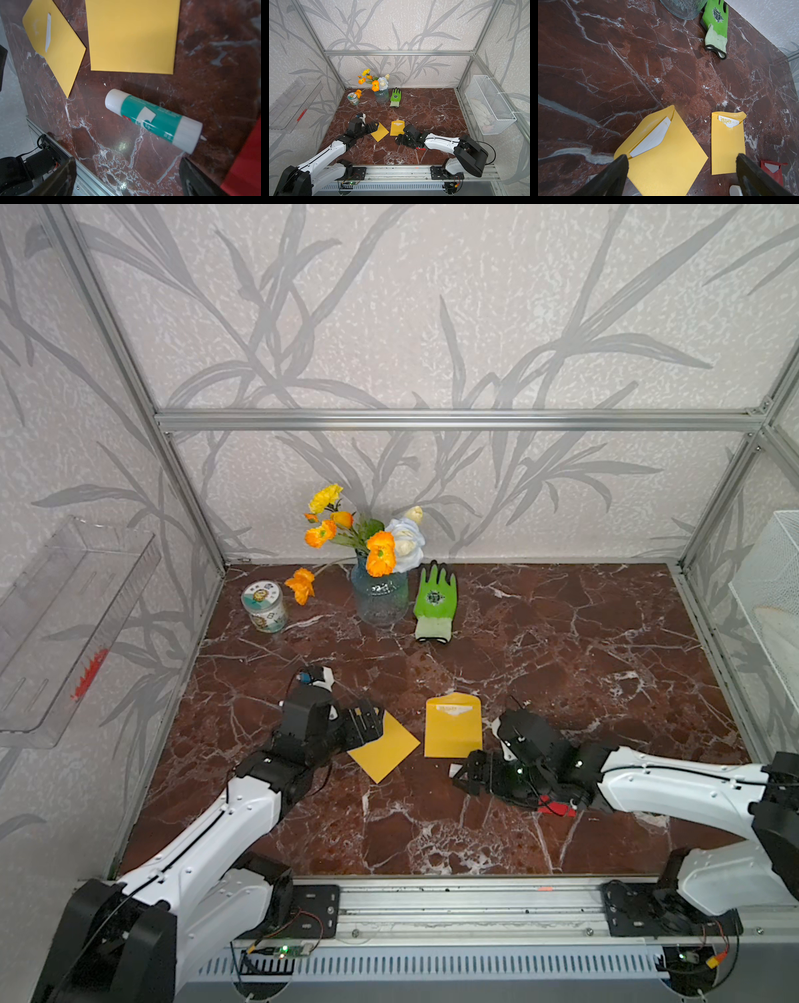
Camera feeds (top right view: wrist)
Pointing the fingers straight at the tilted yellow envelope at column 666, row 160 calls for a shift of 24 mm to the left and 70 mm down.
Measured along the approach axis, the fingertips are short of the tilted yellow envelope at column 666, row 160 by 48 mm.
